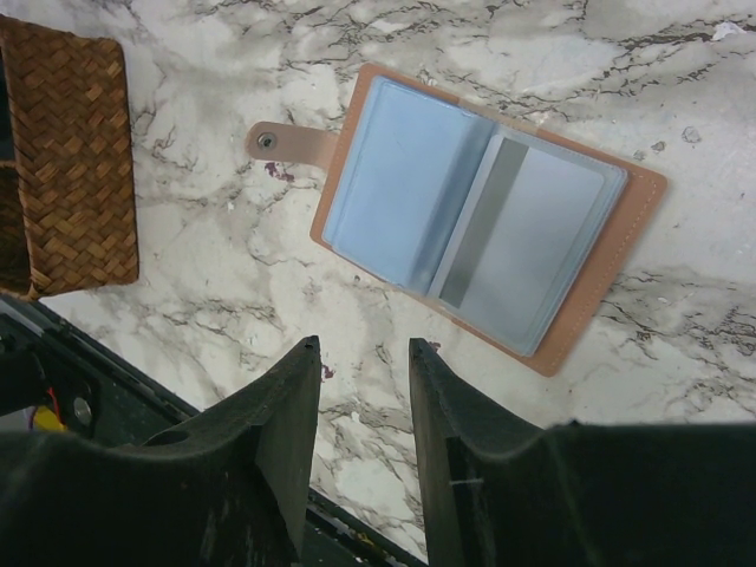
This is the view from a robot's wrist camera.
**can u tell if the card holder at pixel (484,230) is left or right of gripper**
Right.

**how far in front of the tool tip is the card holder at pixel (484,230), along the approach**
Around 8.3 cm.

